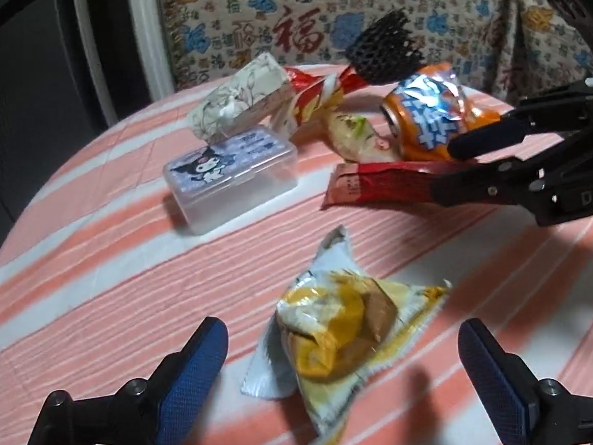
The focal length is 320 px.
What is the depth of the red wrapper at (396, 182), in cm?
21.6
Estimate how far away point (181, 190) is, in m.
0.187
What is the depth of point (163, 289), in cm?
17.3
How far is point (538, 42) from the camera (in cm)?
66.0
